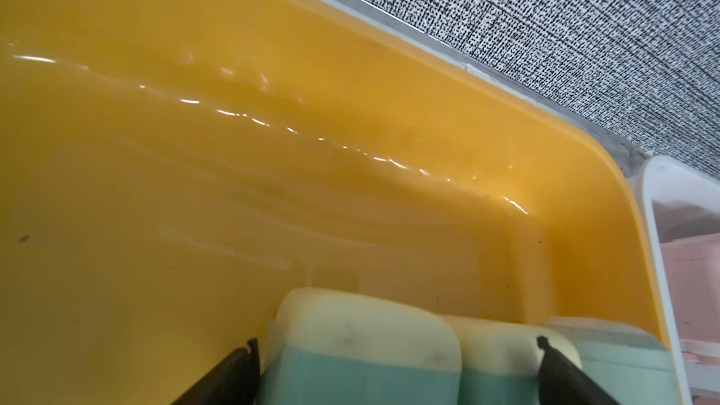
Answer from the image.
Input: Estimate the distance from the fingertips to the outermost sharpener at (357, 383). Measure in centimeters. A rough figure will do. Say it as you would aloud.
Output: two centimetres
